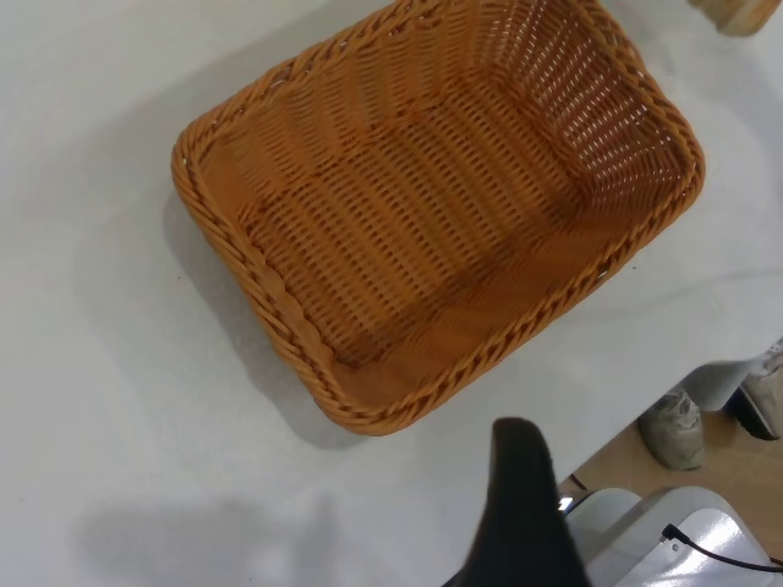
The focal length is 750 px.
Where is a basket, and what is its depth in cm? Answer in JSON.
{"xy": [438, 176], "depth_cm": 52.1}
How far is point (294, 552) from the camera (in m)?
0.453
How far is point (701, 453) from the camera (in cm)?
146.0
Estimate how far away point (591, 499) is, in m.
1.058
